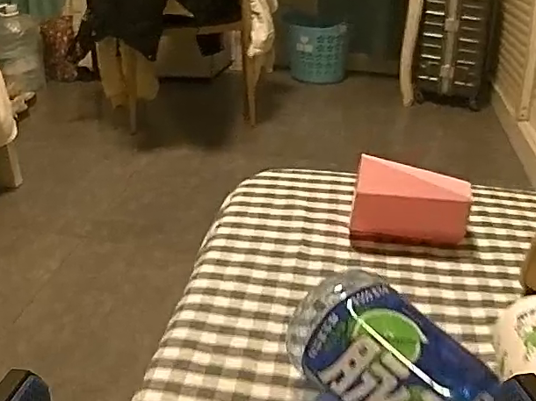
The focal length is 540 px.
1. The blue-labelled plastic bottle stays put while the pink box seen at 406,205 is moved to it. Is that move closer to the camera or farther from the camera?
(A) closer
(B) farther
A
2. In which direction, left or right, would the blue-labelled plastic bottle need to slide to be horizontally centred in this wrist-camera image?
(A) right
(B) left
B
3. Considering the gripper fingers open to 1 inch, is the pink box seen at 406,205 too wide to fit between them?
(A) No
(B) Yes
B
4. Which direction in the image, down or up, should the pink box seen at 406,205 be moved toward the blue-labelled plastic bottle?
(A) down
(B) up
A
